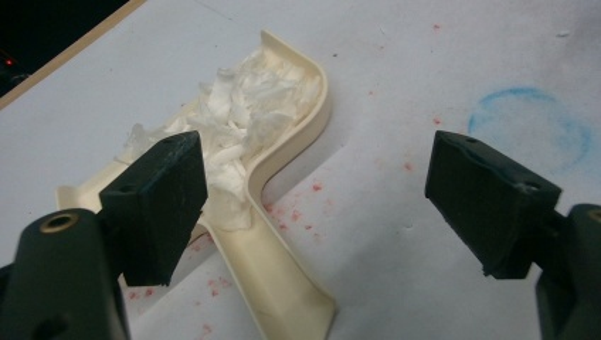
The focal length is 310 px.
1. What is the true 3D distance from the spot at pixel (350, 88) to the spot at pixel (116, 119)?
19.1 centimetres
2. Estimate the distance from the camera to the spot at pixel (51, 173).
24.1 centimetres
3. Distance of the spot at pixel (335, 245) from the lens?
14.0 centimetres
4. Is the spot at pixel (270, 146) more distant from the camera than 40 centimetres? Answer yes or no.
no
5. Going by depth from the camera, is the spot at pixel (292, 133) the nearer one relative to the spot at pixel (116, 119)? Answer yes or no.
yes
